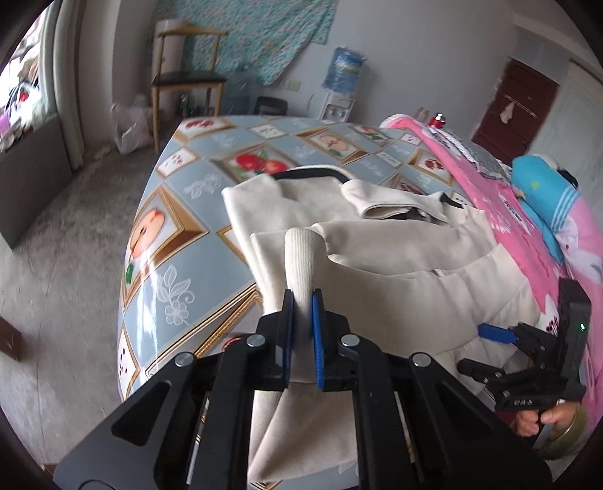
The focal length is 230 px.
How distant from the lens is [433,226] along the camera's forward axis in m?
0.324

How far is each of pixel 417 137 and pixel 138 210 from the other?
0.779m

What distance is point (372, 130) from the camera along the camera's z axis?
0.635 meters

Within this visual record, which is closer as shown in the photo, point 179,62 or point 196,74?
point 196,74

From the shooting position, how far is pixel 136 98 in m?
1.032

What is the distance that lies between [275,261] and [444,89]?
2.768 m

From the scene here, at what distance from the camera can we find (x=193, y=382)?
0.061 meters

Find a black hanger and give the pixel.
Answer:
(305,174)

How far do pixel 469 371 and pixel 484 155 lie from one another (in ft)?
3.778

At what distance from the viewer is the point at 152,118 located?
1031 millimetres

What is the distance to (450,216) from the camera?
403 mm

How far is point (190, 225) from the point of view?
232 millimetres

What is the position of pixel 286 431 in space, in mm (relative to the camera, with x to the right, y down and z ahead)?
(-11, 133, 119)

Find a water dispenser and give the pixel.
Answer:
[341, 86]

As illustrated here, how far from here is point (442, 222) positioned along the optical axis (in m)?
0.341

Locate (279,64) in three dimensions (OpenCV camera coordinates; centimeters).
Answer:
(-18.2, -136.8, 142.2)

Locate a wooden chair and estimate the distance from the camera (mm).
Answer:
(185, 80), 870 mm

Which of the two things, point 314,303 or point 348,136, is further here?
point 348,136

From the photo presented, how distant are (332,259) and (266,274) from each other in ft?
0.249

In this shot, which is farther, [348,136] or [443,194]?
[348,136]

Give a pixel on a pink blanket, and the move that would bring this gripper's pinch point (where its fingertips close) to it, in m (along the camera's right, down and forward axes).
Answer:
(500,212), offset (0.594, -0.117, 0.371)
